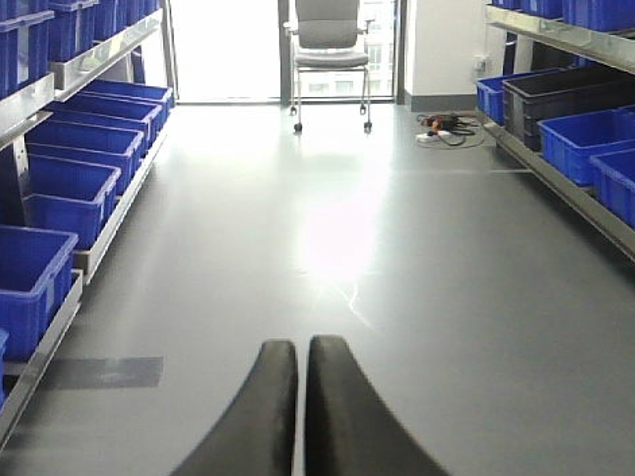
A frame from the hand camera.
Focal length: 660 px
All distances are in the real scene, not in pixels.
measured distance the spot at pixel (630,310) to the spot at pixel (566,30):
1.07 m
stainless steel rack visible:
Yes
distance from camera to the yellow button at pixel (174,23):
Not visible
